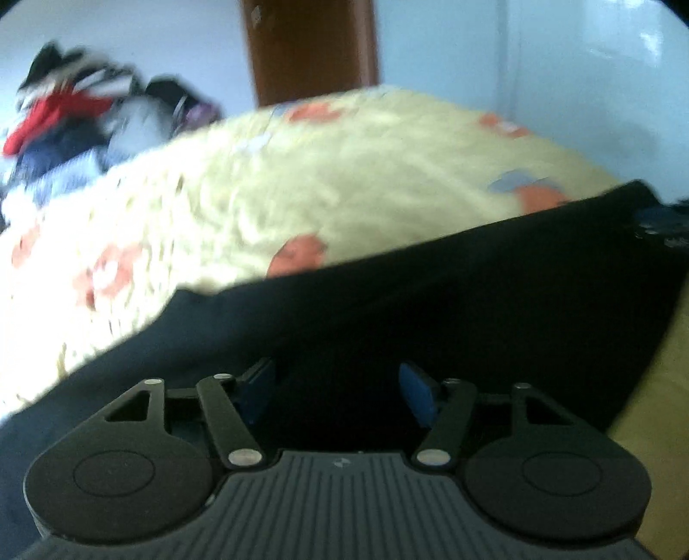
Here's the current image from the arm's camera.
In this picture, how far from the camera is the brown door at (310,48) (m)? around 1.835 meters
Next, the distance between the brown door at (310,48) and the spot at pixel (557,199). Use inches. around 91.2 inches
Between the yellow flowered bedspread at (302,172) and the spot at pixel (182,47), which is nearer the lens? the yellow flowered bedspread at (302,172)
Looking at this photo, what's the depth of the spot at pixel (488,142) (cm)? around 37.4 centimeters
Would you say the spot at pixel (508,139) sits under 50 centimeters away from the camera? yes
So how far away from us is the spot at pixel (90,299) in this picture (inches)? around 9.0 inches
